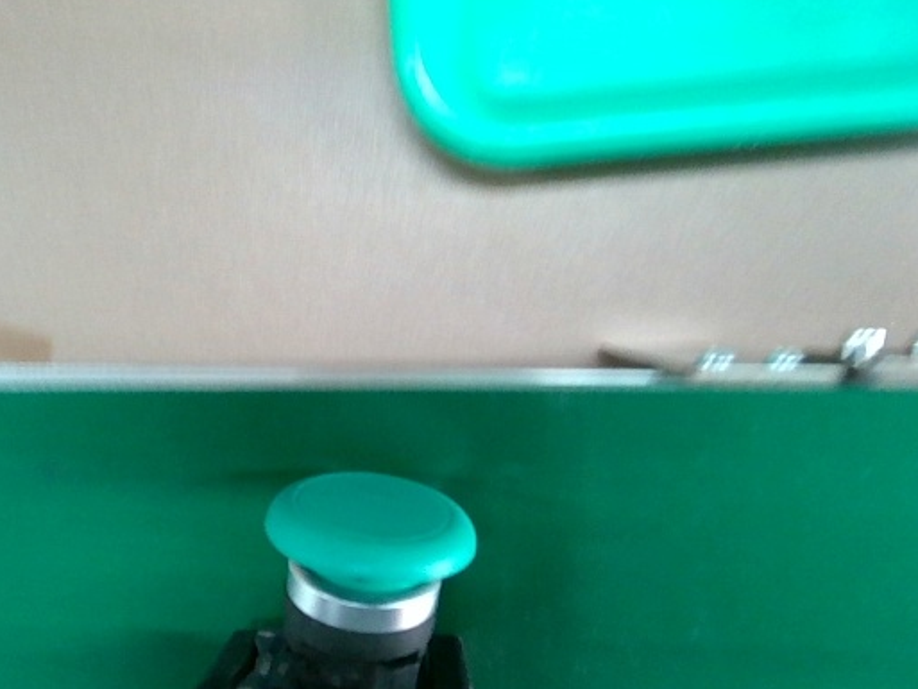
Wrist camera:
What's the end-to-end length of the green-capped button?
Options: 4 centimetres | 6 centimetres
Answer: 4 centimetres
Guess how far the green-capped button is from the lens.
Options: 48 centimetres | 25 centimetres | 13 centimetres | 7 centimetres
Answer: 13 centimetres
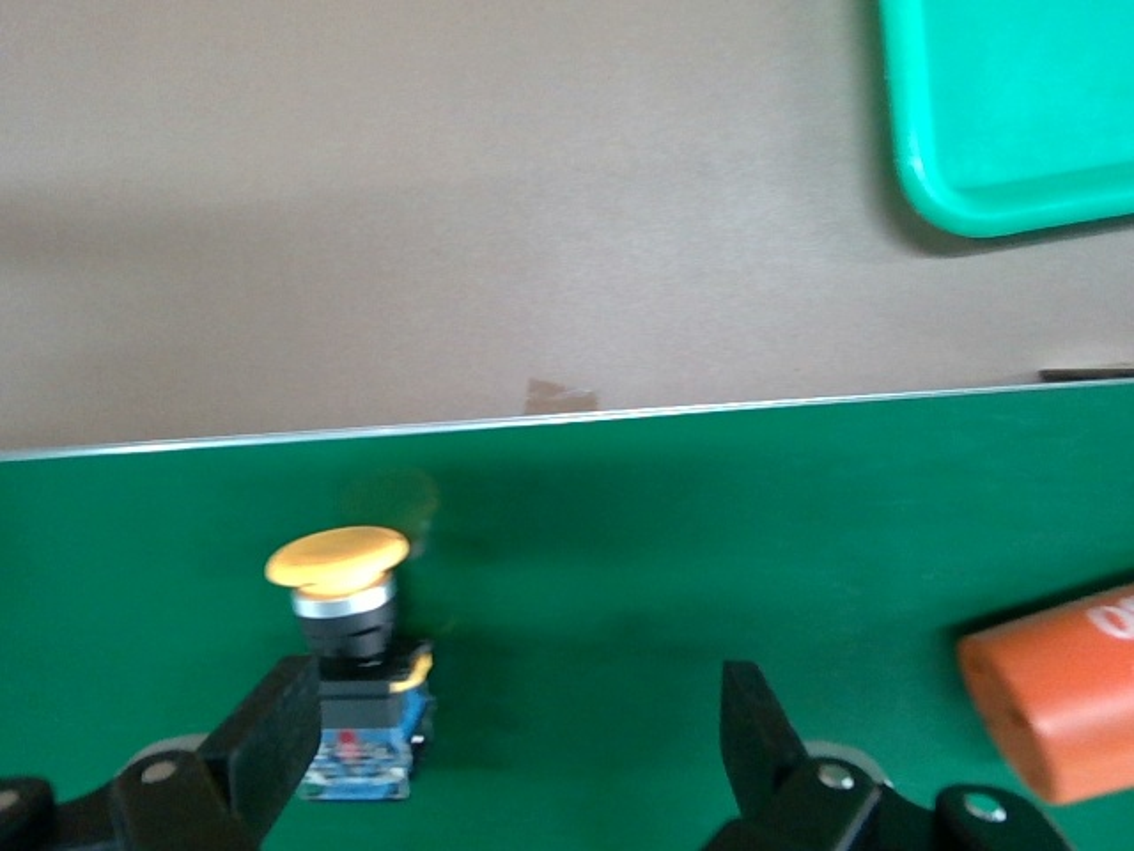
What's the end-to-end length of the yellow cap @ <337, 562>? Roughly is fine.
Answer: 4 centimetres.
Guess how far the yellow cap @ <337, 562> is from the lens.
Options: 20 centimetres | 35 centimetres
Answer: 20 centimetres
